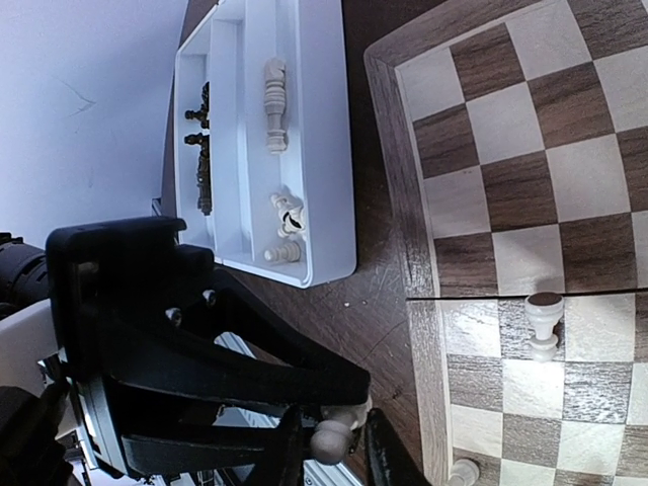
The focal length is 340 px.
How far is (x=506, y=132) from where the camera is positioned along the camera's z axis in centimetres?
12.6

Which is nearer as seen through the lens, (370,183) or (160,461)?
(160,461)

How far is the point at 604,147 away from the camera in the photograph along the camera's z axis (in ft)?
0.315

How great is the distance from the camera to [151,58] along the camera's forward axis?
0.512 meters

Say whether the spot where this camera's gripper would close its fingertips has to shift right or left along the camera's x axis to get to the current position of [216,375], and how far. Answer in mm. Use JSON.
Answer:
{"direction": "left", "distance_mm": 32}

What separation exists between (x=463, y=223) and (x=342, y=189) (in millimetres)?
95

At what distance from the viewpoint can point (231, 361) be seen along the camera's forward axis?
0.087 m

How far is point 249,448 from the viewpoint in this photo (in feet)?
0.292

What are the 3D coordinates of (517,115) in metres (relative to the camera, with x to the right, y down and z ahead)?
(0.078, -0.051, 0.121)

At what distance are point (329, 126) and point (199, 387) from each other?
17.6 cm

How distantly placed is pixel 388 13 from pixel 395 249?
0.507 ft

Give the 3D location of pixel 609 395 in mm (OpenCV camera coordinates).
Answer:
(115, 64, 98)

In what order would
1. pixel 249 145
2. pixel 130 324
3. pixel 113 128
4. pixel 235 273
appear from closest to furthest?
pixel 130 324, pixel 249 145, pixel 235 273, pixel 113 128

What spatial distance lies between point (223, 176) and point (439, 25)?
0.258m

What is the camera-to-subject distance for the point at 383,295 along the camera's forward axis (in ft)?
0.732

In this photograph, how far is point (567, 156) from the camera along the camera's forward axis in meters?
0.108

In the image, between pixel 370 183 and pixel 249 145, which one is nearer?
pixel 370 183

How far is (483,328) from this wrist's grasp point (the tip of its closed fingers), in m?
0.088

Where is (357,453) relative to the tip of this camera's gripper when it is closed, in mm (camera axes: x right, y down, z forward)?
(24, 132, 169)

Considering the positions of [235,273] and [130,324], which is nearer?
[130,324]

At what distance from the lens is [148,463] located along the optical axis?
8.8 centimetres

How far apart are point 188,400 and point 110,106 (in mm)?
622

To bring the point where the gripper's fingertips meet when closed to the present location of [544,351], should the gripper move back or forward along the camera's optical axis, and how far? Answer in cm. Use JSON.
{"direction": "forward", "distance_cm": 2.2}

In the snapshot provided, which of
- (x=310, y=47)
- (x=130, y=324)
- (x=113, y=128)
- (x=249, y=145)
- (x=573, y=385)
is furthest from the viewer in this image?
(x=113, y=128)

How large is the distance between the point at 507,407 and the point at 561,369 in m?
0.035

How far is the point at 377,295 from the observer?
22.7cm

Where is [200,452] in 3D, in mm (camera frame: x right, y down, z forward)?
(-40, 66, 88)
